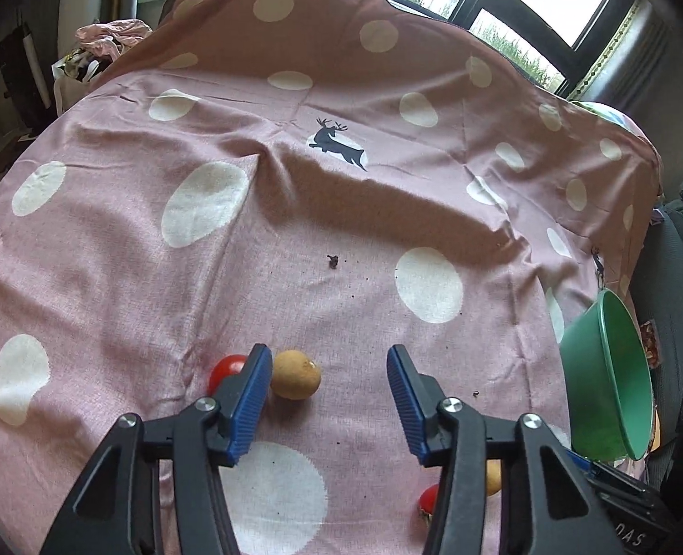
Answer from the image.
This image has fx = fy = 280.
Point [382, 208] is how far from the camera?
220 mm
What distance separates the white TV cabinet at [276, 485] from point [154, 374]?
can't see any white TV cabinet
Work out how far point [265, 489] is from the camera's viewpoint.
109 mm
